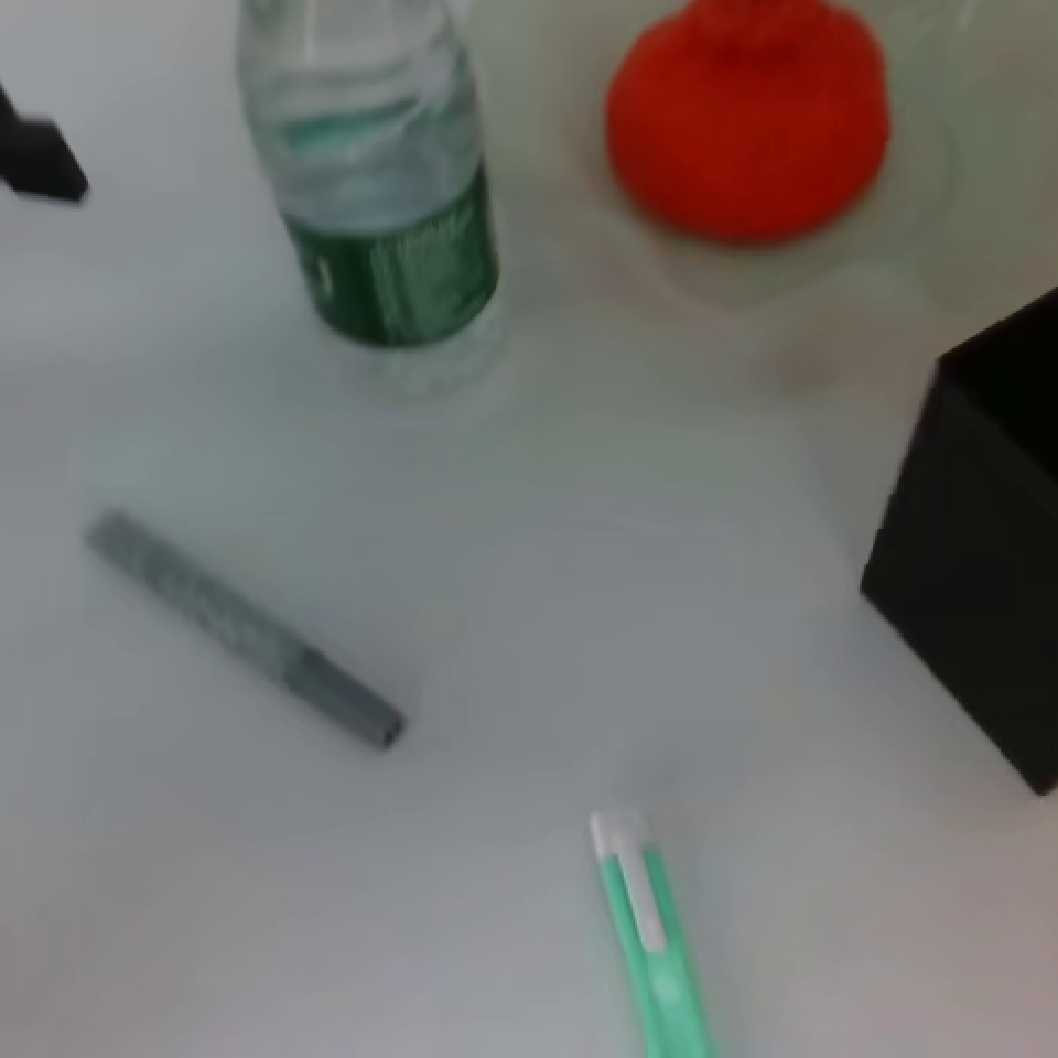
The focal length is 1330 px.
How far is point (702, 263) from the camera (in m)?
0.426
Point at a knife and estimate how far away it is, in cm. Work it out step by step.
Position in the image: (243, 629)
Opposite edges: (230, 652), (261, 609)
Span in the image = √((261 − 230)² + (652 − 609)²) = 53 px
Real span ≈ 1.4 cm
Distance = focal length × real span / span in the image = 1330 × 1.4 / 53 = 35.1 cm
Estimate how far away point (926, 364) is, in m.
0.400
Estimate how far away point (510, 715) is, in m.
0.360
